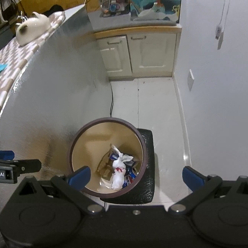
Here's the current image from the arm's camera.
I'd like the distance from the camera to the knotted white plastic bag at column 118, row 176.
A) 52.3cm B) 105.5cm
A
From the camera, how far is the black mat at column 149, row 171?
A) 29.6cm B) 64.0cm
B
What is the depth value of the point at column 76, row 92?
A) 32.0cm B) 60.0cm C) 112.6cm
B
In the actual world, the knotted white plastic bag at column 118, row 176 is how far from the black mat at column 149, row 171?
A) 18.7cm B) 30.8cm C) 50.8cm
A
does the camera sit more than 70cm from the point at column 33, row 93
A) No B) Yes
A
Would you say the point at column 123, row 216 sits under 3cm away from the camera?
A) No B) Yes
A
